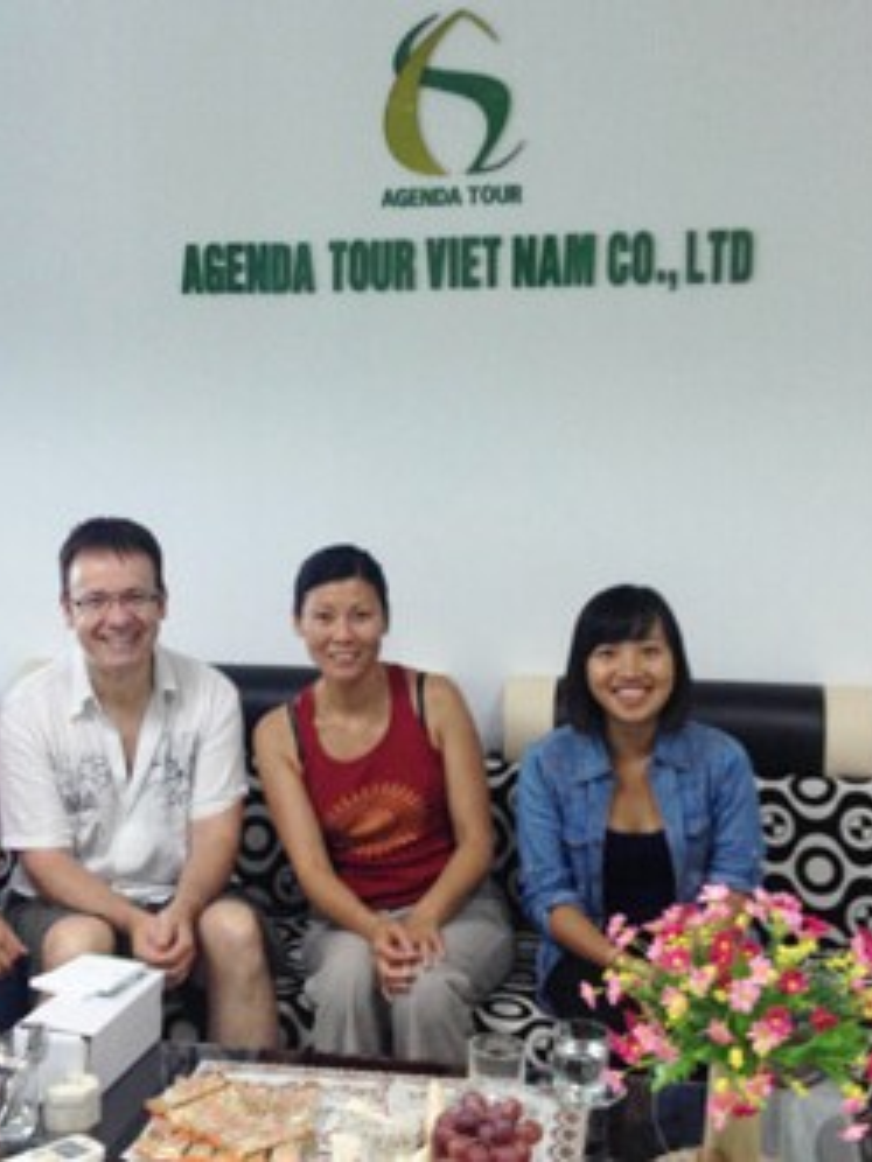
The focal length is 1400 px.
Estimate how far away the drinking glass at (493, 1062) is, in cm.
192.7
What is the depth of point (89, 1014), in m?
2.09
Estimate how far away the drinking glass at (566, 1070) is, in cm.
189.8
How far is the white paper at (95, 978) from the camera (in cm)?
219.5
